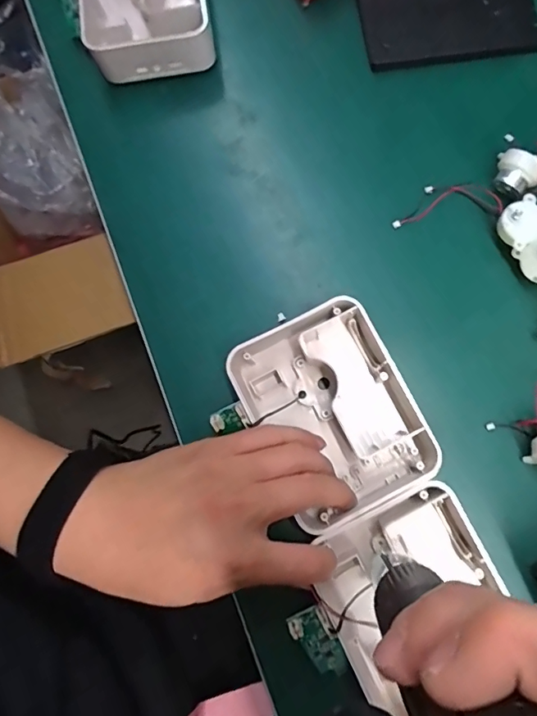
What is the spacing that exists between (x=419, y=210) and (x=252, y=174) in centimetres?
13.7

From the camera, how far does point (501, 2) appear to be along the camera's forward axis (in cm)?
36.0

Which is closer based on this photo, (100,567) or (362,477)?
(100,567)

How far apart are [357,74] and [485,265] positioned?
0.643 feet

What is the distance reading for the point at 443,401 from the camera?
348 mm

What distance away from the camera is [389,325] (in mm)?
357

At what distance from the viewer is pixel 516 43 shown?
0.36 m

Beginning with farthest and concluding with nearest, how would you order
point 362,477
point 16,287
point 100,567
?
point 16,287, point 362,477, point 100,567

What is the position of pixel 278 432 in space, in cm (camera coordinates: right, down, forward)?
(0.7, 4.5, 28.7)

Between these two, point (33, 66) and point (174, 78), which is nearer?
point (174, 78)

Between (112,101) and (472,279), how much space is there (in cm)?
34.6

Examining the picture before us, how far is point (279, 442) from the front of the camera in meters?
0.28

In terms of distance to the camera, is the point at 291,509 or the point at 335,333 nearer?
the point at 291,509

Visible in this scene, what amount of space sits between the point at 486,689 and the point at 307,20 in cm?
47.1

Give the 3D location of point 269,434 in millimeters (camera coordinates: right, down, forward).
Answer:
(2, 45, 284)

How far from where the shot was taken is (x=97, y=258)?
2.483 ft

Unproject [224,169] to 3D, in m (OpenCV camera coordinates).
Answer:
(-0.035, -0.154, 0.375)

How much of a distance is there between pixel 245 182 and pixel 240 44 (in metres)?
0.14

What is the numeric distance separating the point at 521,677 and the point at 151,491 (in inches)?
7.54

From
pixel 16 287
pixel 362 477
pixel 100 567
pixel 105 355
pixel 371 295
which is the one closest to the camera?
pixel 100 567

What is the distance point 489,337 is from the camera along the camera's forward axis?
0.34 meters

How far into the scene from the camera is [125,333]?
2.772 feet

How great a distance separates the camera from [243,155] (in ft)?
1.22
